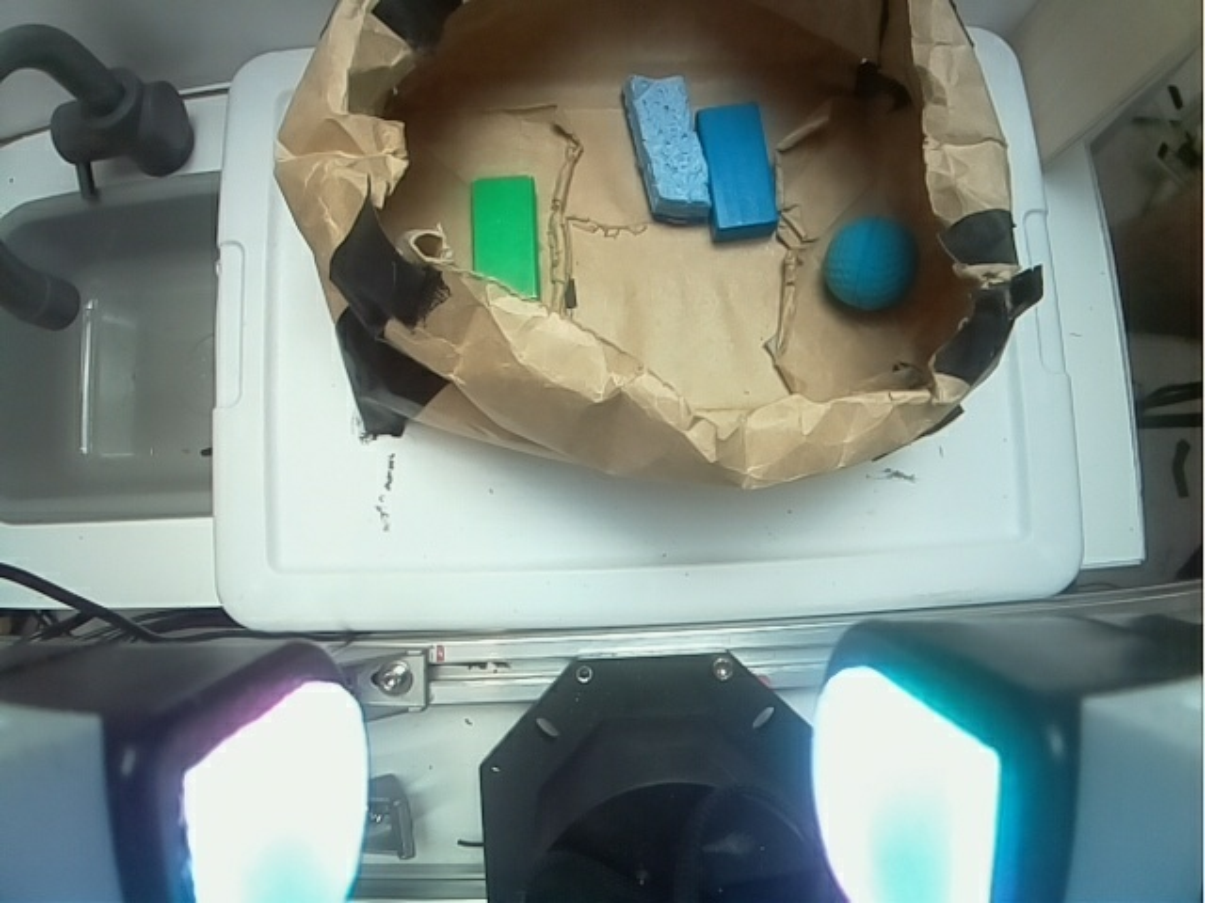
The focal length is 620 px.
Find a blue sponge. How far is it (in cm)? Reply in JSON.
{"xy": [671, 160], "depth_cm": 28.4}
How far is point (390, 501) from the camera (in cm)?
29.8
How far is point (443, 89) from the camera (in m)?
0.291
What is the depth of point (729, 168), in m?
0.285
